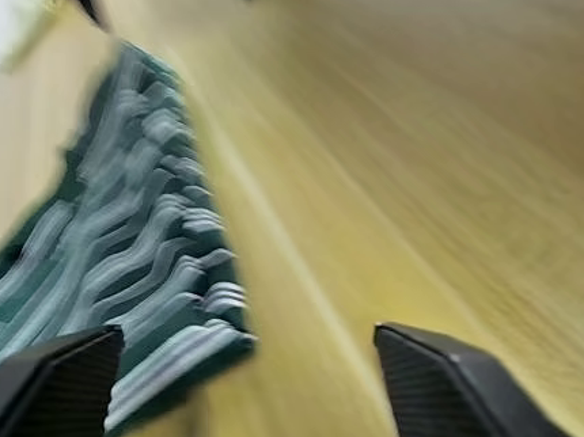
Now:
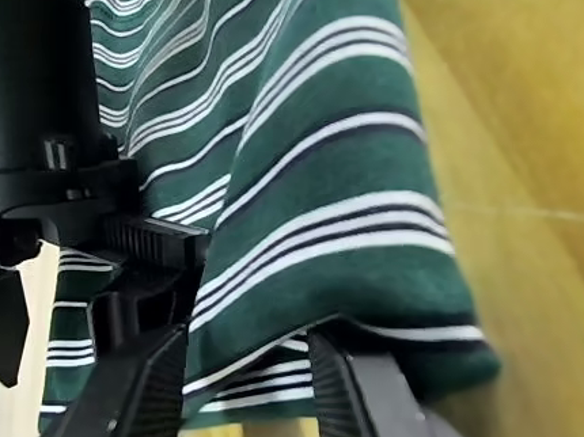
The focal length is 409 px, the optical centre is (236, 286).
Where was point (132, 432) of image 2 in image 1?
on the gripper
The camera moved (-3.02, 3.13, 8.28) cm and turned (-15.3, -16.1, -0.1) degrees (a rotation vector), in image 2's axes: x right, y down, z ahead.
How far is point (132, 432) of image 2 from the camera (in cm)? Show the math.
Same point in image 1: it moves with the camera, so can't triangulate
Estimated depth ≈ 6.3 cm
